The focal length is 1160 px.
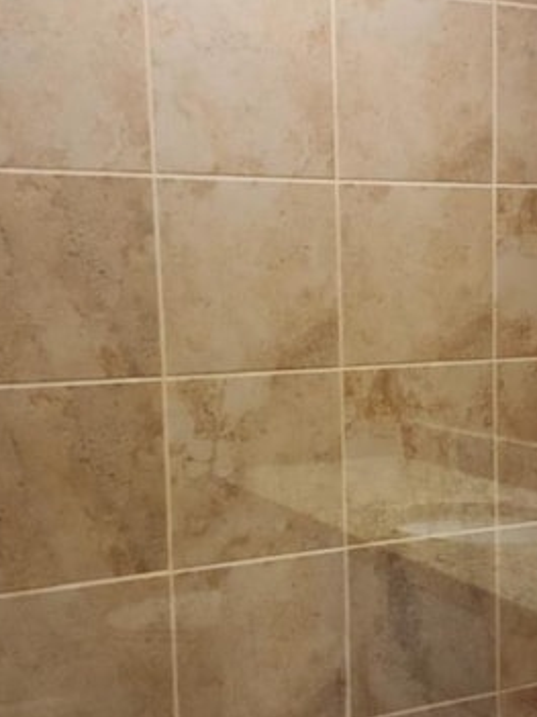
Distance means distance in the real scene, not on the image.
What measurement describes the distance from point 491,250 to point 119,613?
837 millimetres

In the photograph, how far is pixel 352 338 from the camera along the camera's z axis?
6.47 feet

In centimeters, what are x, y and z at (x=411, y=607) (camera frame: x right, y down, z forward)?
(25, 44, 201)

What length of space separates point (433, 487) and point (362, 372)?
230mm

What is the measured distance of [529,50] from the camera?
60.7 inches

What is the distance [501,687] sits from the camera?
6.07ft

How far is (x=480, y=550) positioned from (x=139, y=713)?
2.06ft

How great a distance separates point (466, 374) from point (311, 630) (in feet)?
1.75

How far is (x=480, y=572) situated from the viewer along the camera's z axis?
184cm

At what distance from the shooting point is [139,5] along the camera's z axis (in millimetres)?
1857

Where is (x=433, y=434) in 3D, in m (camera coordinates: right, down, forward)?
(0.28, 0.13, 1.93)

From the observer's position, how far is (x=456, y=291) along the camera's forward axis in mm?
1917

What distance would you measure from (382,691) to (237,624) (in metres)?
0.30

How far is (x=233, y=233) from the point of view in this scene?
75.7 inches

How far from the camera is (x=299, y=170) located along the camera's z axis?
194cm

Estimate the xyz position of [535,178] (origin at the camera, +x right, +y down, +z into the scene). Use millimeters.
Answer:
(361, -242, 1558)

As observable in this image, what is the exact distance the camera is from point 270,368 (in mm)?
1951

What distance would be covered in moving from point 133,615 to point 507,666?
0.61 meters
